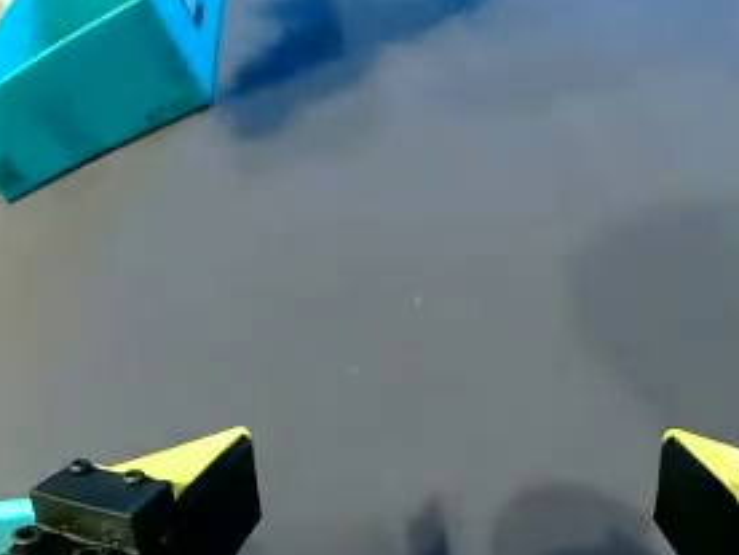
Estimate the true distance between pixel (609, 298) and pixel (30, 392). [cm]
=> About 46.4cm
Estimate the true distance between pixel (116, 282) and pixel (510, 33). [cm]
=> About 41.2cm
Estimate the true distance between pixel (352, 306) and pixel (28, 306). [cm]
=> About 34.2cm
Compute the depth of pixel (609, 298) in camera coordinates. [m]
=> About 0.319m
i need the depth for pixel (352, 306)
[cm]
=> About 37.3cm
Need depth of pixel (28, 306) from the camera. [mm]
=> About 481mm
